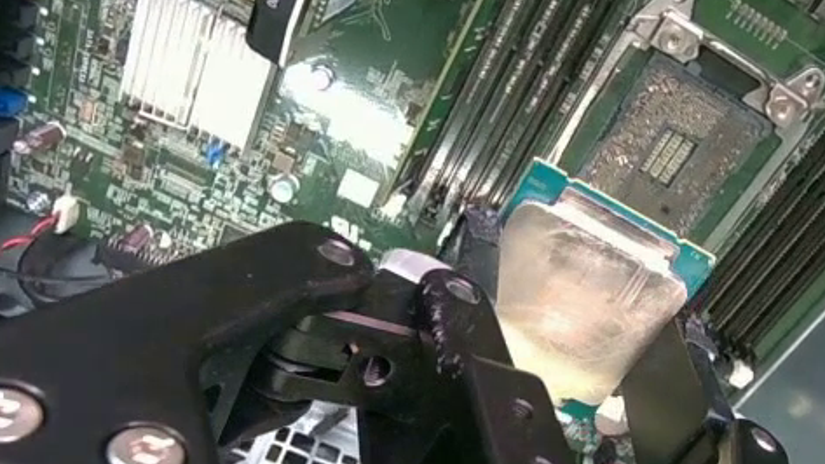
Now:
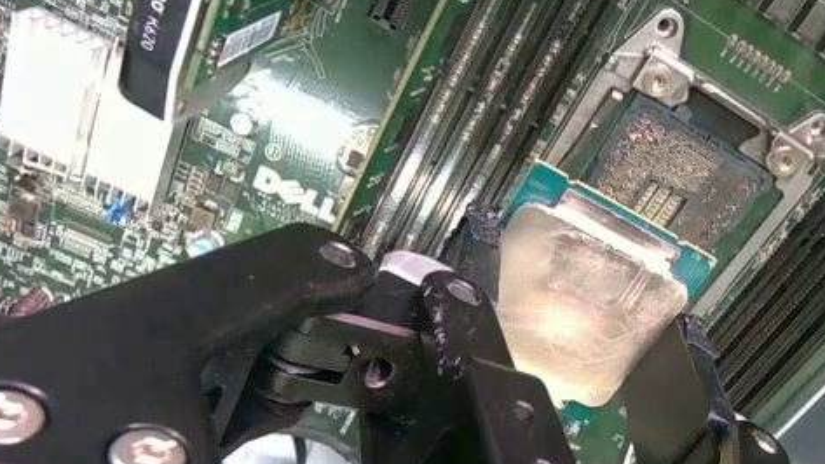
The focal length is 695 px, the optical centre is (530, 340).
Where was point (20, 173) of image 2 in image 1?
[134, 123]
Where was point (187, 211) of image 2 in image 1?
[270, 157]
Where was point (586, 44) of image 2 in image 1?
[611, 9]
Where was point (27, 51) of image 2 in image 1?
[148, 19]
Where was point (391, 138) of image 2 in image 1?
[448, 88]
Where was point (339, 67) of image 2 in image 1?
[402, 30]
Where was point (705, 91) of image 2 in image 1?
[713, 49]
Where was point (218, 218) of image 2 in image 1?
[296, 163]
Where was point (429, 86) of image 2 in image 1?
[479, 45]
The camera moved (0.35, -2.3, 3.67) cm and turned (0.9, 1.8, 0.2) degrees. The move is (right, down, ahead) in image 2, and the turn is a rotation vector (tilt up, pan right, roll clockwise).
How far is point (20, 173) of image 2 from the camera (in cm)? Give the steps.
In image 1: (134, 123)
Lens distortion: too large to triangulate
Depth ≈ 20.9 cm
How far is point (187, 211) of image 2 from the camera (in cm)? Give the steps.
In image 1: (270, 157)
Lens distortion: small
Without the rotation = (270, 157) rotated by (-0.9, -1.8, -0.2) degrees = (245, 167)
Disparity in x = 245 − 187 = 58 px
Pixels from centre = 245 − 530 = -285 px
Depth = (focal length × move right − pixels from centre × move ahead) ÷ disparity = (695 × 0.35 − (-285) × 3.67) ÷ 58 = (243.25 − (-1045.95)) ÷ 58 = 1289.2 ÷ 58 = 22.2 cm
